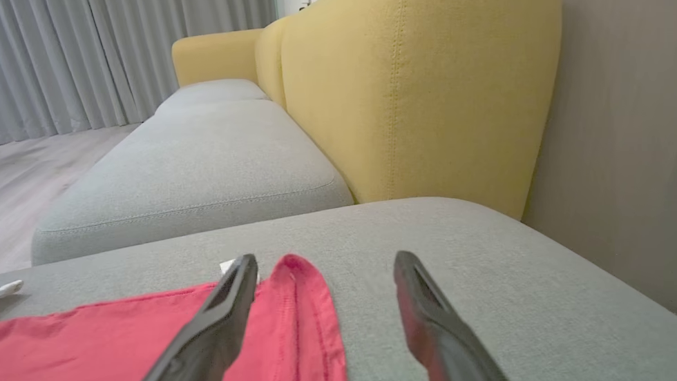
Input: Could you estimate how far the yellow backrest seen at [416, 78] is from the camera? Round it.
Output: around 0.51 m
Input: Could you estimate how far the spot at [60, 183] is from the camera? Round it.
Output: around 1.76 m
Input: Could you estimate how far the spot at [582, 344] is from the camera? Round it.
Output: around 0.22 m
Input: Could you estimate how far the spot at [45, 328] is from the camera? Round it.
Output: around 0.22 m
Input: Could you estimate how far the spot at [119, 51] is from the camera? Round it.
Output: around 3.05 m
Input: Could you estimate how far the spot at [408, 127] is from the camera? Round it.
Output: around 0.54 m
